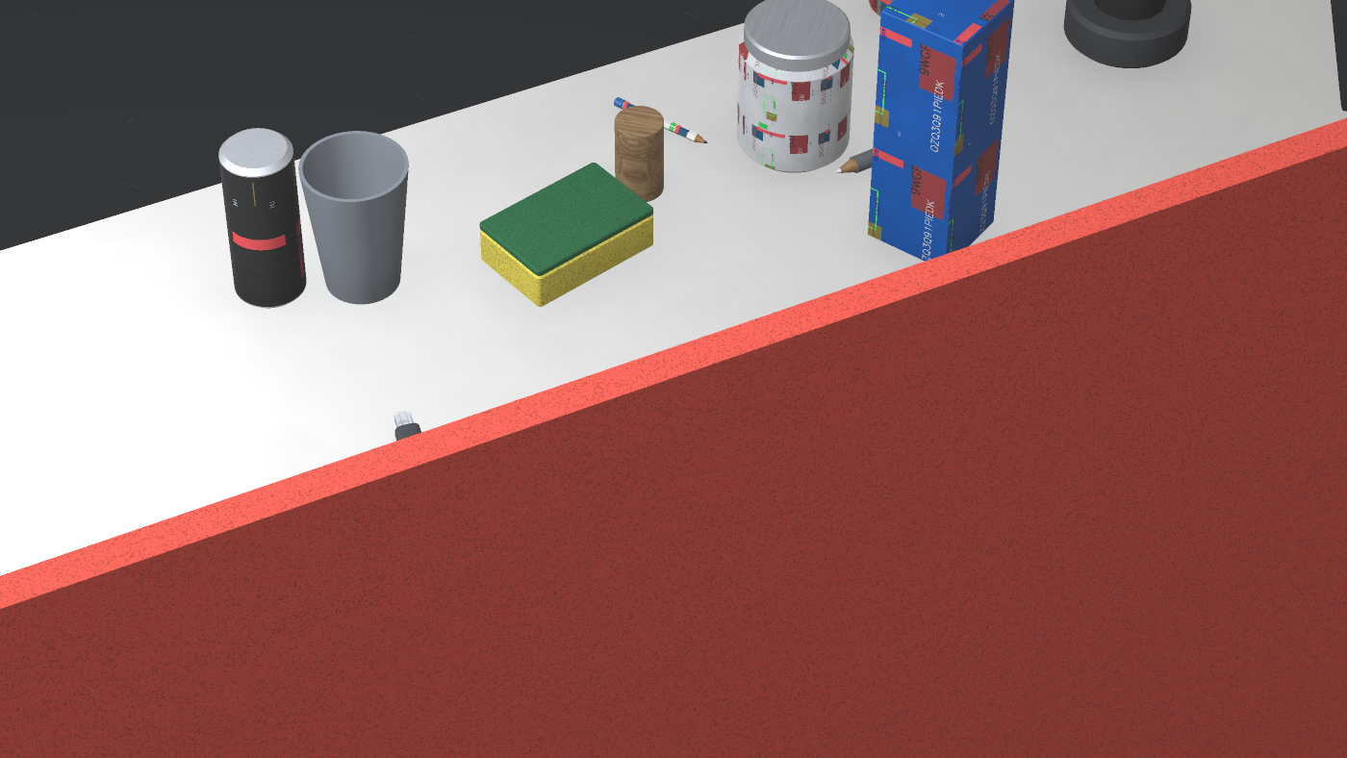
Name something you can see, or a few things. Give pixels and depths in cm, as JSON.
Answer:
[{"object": "cup", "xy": [357, 212], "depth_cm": 232.0}, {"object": "cylinder", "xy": [640, 151], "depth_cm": 244.4}]

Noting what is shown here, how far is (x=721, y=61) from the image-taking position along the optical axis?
8.550ft

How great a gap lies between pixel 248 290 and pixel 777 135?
0.419 metres

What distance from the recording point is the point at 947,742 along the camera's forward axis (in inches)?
76.30

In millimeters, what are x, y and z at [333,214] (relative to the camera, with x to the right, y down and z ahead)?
(-243, -117, 2326)

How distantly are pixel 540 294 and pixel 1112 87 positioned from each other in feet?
1.699

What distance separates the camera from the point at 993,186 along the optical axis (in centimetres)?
243.4

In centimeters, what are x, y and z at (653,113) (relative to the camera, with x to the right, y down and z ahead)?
(-1.5, -20.0, 245.4)

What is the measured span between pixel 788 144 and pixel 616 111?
0.158 meters

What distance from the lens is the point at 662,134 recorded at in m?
2.448

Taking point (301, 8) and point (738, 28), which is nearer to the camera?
point (738, 28)

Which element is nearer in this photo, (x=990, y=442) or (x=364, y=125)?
(x=990, y=442)

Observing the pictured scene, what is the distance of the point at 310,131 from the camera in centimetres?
379.5

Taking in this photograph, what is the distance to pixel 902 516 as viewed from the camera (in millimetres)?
1775

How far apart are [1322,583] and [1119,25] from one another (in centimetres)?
69.9

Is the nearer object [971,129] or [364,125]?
[971,129]

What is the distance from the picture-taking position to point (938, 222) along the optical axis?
239.8cm

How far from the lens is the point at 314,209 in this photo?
2336mm
